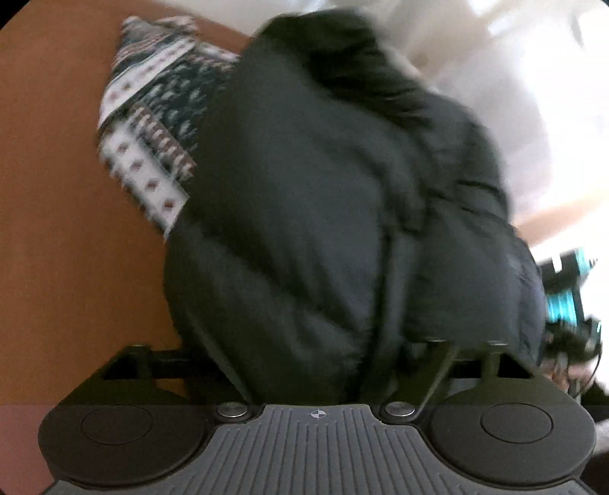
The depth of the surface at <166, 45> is 20.5 cm.
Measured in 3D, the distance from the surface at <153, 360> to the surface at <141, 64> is 26.9 cm.
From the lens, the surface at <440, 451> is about 4.4 cm away.
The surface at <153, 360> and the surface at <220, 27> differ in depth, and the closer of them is the surface at <153, 360>.
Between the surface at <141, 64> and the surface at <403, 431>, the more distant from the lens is the surface at <141, 64>.
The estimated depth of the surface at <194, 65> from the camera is 22.5 cm.
